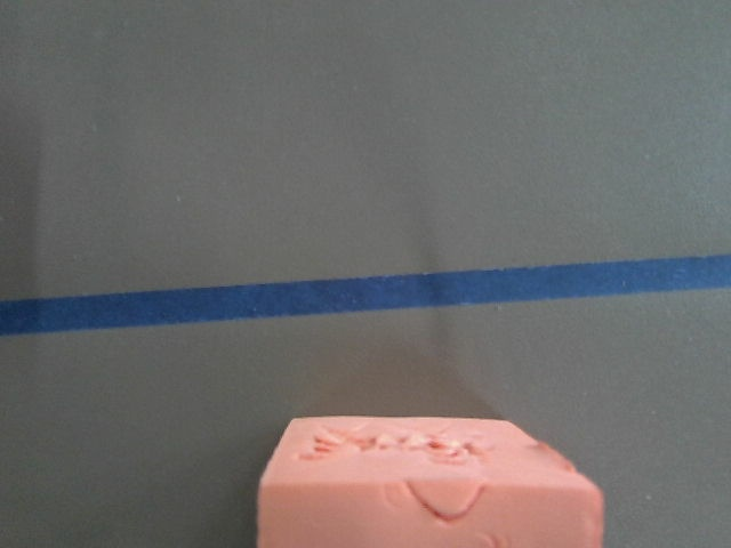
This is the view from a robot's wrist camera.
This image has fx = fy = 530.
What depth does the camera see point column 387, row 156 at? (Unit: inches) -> 6.1
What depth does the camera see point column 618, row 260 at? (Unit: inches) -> 6.2
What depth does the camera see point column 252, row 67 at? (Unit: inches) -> 6.1
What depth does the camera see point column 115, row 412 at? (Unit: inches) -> 5.8
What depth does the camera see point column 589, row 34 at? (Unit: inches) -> 6.3
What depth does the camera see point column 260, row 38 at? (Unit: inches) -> 6.1
